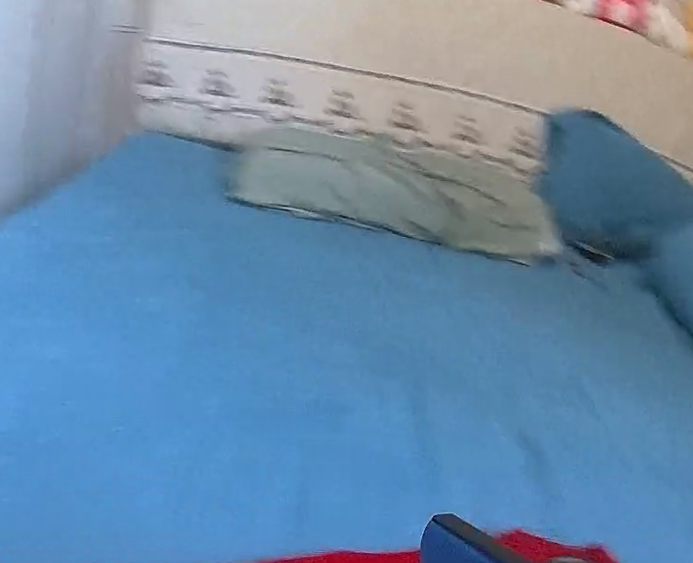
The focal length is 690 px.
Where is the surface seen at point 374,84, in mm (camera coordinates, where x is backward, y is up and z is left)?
(-1654, 490, -82)

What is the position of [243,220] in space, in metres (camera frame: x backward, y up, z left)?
(-1.168, 0.105, 0.175)

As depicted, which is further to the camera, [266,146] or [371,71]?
[371,71]

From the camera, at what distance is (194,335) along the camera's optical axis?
28.26 inches

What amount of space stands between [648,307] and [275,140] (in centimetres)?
82.9

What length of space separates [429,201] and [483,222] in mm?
115

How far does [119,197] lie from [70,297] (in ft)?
1.381

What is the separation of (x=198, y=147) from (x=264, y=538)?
125.8 cm

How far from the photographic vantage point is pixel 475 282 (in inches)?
45.36

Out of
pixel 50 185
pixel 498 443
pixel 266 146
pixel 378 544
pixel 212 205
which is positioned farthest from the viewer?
pixel 50 185

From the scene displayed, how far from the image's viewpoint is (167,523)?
436 millimetres

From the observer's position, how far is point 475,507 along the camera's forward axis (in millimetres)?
548

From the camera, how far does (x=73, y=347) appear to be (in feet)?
2.037

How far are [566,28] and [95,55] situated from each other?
126.7cm

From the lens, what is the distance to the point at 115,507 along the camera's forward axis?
0.434m

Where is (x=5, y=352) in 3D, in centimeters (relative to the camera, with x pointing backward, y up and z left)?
(-57.1, -6.1, 31.3)

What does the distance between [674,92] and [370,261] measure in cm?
115.8

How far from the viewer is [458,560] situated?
0.121 meters

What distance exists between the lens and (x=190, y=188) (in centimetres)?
126.7

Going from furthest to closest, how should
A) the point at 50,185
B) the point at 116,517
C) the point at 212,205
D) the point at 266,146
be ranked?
the point at 50,185 → the point at 266,146 → the point at 212,205 → the point at 116,517

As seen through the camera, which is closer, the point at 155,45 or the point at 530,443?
the point at 530,443

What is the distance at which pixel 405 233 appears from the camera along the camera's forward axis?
132.7 centimetres

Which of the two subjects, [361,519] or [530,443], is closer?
[361,519]
